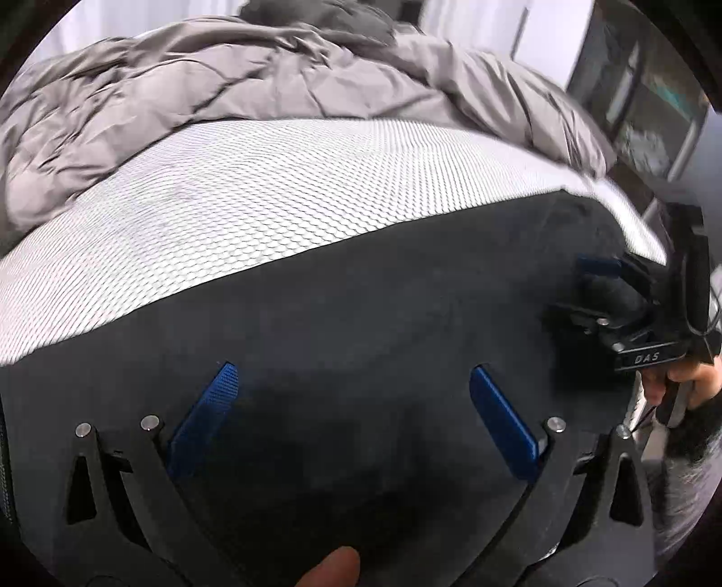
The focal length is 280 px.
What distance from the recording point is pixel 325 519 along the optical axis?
0.346ft

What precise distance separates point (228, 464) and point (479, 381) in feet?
0.446

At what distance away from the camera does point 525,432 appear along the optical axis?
0.208ft

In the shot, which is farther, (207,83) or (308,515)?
(207,83)

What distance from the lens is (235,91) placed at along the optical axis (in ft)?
1.343

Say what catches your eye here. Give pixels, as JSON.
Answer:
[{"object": "bed", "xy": [279, 190]}]

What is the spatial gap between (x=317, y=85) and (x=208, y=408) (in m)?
0.540

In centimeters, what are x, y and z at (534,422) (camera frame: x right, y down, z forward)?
(5.7, 4.3, 6.6)

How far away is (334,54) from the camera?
1.394 ft

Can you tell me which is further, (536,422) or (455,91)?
(455,91)

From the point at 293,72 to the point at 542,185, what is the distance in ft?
1.718

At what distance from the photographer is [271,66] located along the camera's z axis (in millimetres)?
422

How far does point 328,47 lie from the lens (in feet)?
1.379

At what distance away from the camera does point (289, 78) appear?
1.393 feet

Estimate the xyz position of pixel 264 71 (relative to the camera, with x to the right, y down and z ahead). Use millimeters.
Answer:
(-182, -437, 421)

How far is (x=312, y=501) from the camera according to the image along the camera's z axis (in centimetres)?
11.2

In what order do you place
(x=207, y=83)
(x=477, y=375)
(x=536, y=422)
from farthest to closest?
(x=207, y=83) → (x=477, y=375) → (x=536, y=422)

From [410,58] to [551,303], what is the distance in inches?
21.35
